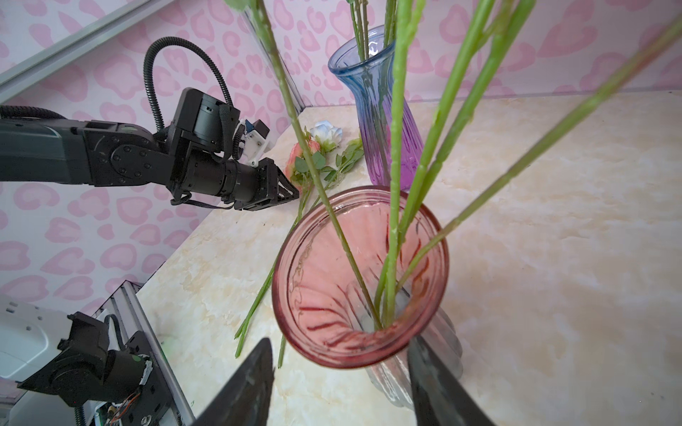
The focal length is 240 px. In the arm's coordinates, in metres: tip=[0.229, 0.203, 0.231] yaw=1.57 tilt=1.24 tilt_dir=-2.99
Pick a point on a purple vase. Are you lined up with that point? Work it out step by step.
Purple vase: pixel (368, 77)
Where the gripper would land if lowered straight down: (346, 357)
Error right in the image ~ 0.035 m
Error up in the image ~ 0.287 m
Image right, in the arm's axes = (cos(yaw), sin(yaw)) = (cos(1.57), sin(1.57)) = (0.001, 1.000)
Image up, in the arm's axes = (-sin(yaw), cos(yaw)) = (-1.000, 0.001)
Move = error right * image right + error up * image up = 0.035 * (0.001, 1.000) + 0.287 * (-1.000, 0.001) = (-0.287, 0.035) m
New position = tip + move = (0.229, 0.203) + (-0.287, 0.035) = (-0.058, 0.238) m
Distance to move = sqrt((-0.287)**2 + 0.035**2) = 0.289 m
Lined up (within 0.02 m)? 0.289 >= 0.02, so no
